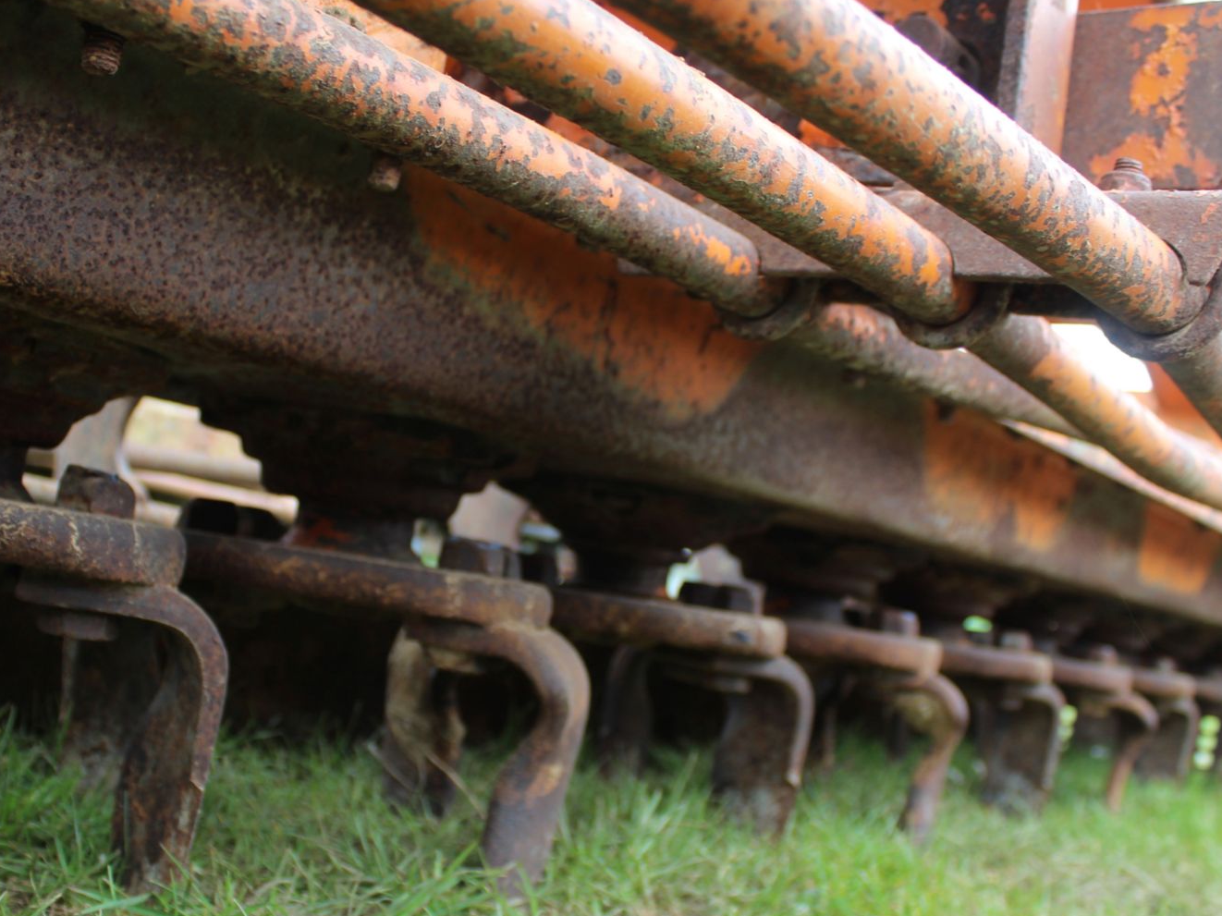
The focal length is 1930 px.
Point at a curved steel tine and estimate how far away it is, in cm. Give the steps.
Pixel: (159, 726)
Edge pixels: (140, 589), (173, 875)
Span in pixels = √((173 − 140)² + (875 − 589)²) = 288 px
True span ≈ 16.2 cm
Depth = focal length × true span / span in pixels = 1930 × 16.2 / 288 = 108.6 cm
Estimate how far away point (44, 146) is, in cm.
89.8
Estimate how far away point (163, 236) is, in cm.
94.5
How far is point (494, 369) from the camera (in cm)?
111.6
